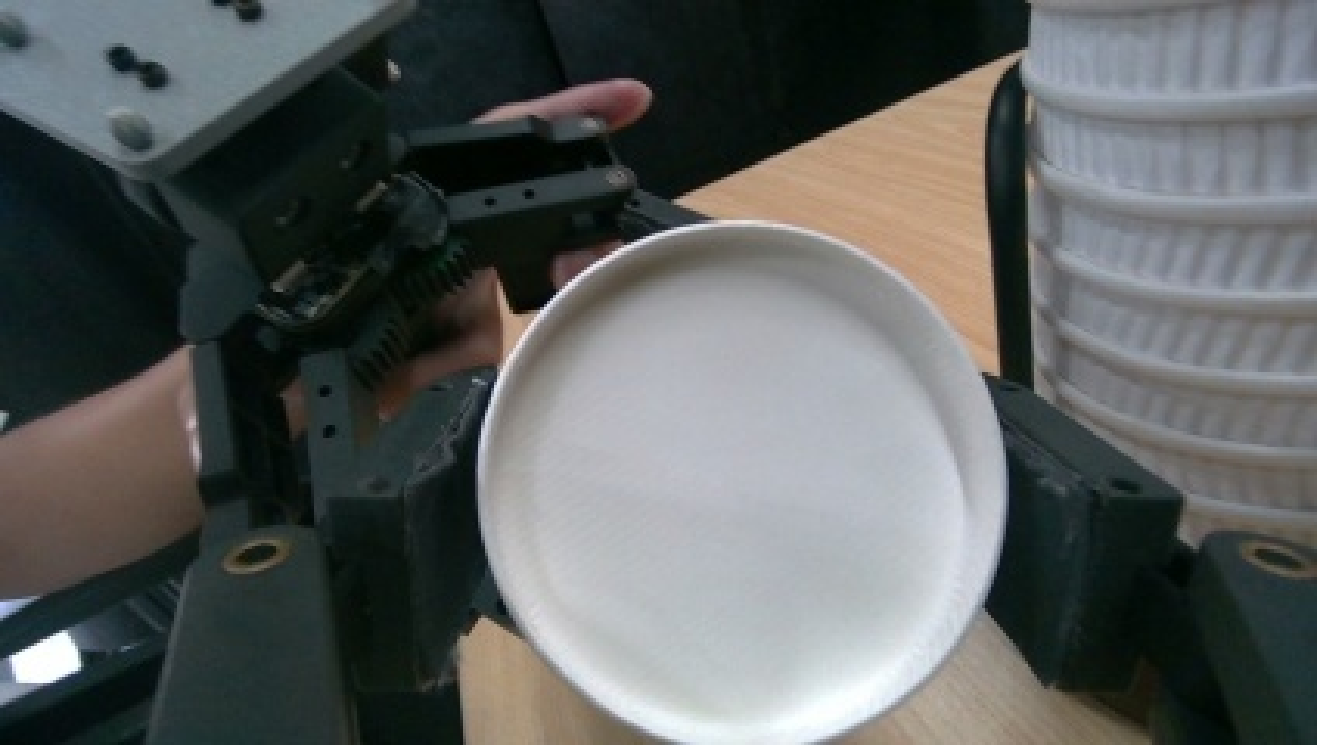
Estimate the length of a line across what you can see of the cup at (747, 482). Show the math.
Actual size: about 5.6 cm
Endpoints: (479, 482), (1004, 482)
Size in pixels = 1004 - 479 = 525 px
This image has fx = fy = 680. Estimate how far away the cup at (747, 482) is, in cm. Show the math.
Depth = focal length * actual size / size in pixels = 680 * 5.6 / 525 = 7.3 cm
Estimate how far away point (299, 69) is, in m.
0.11
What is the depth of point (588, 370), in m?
0.08
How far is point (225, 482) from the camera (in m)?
0.13
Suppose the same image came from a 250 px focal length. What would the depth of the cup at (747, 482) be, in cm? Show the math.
Depth = focal length * actual size / size in pixels = 250 * 5.6 / 525 = 2.7 cm
